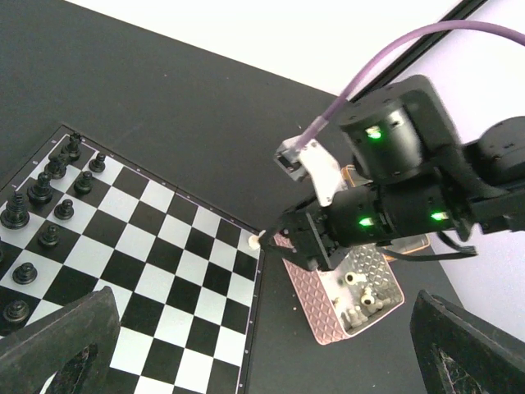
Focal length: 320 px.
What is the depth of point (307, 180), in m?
0.59
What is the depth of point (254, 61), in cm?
70.5
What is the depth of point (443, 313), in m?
0.08
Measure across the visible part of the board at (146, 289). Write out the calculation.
True size ≈ 24.0 cm
Opposite edges: (24, 227), (250, 343)
Size in pixels = √((250 − 24)² + (343 − 227)²) = 254 px
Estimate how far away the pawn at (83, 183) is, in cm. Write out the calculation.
True size ≈ 2.2 cm
Opposite edges: (83, 172), (83, 194)
Size in pixels = 194 − 172 = 22 px
Distance = focal length × true size ÷ size in pixels = 320 × 2.2 ÷ 22 = 32.0 cm
